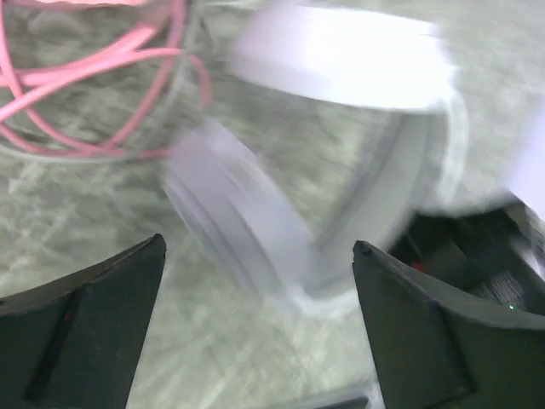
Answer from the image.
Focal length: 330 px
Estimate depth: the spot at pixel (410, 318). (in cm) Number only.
8.9
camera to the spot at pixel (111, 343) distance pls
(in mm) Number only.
103
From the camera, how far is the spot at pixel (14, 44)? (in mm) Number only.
159
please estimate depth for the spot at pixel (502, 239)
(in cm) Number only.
21.9
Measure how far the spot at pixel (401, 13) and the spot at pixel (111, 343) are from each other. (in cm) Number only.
32.6
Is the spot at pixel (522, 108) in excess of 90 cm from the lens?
No
